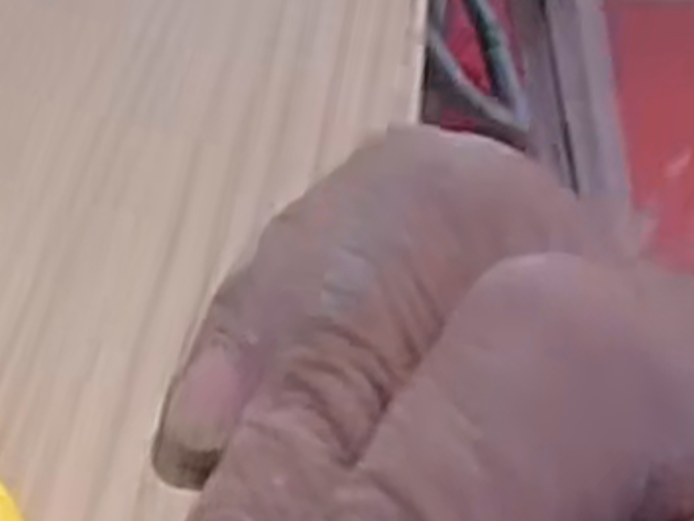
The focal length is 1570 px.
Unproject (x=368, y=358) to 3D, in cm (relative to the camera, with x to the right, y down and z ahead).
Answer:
(0.2, 0.9, 13.7)

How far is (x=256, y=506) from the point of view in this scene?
135 mm

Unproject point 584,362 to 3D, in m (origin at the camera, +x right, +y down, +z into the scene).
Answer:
(0.018, 0.008, 0.119)

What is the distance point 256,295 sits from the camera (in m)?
0.156

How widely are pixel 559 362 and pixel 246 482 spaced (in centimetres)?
3.3

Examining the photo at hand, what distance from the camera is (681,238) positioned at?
1548mm

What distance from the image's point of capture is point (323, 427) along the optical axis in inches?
5.36

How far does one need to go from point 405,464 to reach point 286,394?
2.1 centimetres

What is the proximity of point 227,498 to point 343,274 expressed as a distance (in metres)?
0.022

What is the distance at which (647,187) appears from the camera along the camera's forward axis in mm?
1603

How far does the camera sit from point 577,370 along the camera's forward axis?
119 millimetres

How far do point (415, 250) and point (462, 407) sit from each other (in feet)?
0.072

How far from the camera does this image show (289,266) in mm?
156

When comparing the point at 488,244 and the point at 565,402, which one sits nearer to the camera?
the point at 565,402

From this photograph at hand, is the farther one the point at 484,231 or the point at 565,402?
the point at 484,231

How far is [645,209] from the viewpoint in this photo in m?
1.587

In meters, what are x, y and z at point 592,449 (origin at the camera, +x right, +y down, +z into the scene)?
(0.019, 0.014, 0.120)

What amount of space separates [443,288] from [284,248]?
2.5cm

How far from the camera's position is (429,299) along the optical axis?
137mm
